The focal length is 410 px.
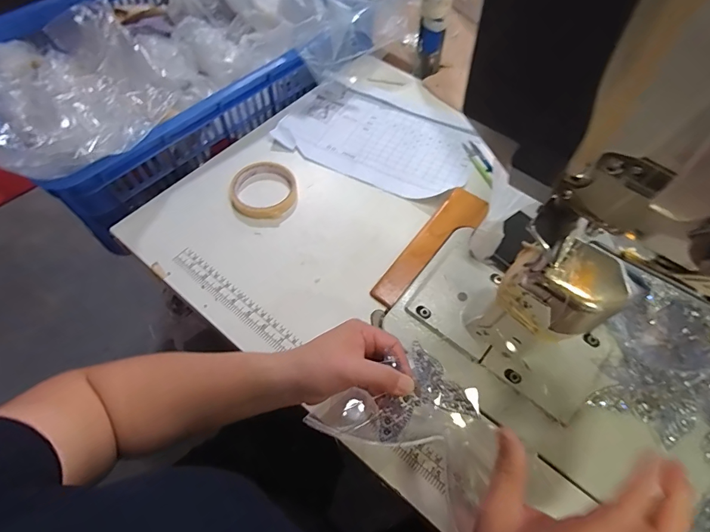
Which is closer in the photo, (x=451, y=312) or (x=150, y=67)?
(x=451, y=312)

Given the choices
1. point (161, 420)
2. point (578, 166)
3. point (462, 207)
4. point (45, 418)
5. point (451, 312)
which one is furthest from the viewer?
point (462, 207)

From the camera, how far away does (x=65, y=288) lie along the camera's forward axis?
4.444 feet

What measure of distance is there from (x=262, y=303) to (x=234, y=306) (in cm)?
3.3

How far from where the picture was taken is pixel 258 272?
50.2 centimetres

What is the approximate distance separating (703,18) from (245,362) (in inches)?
13.45

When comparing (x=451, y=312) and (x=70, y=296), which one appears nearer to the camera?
(x=451, y=312)

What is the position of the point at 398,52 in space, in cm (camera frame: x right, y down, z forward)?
(8.4, -40.8, 77.8)

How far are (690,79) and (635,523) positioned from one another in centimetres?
24.2

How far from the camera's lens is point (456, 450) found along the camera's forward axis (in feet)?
1.31

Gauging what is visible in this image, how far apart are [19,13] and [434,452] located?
90.8cm

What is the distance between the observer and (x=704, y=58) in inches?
4.83

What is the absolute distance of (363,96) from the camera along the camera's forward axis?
0.68 m

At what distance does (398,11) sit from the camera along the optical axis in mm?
661

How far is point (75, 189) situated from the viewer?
51.2 centimetres

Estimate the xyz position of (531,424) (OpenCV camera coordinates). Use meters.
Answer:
(0.179, 0.161, 0.413)

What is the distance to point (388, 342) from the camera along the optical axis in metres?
0.37

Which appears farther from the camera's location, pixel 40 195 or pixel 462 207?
pixel 40 195

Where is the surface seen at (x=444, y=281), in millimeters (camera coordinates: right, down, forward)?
(105, 18, 476)

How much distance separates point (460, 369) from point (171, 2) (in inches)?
31.90

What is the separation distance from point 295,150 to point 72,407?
0.43 m

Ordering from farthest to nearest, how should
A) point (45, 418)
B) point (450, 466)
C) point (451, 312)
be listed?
point (451, 312)
point (450, 466)
point (45, 418)

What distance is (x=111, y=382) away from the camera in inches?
14.09
